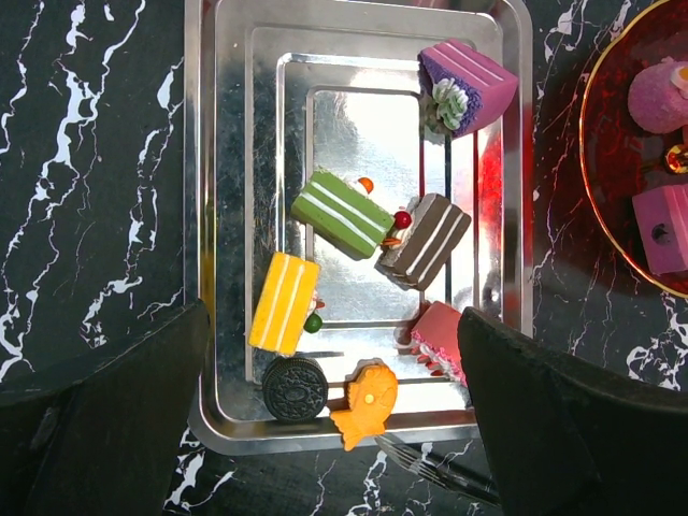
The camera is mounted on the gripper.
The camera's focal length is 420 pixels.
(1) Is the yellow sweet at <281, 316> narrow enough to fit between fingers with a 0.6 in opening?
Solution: no
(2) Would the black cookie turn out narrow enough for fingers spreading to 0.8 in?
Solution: no
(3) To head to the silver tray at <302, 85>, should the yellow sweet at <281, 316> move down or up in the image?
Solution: up
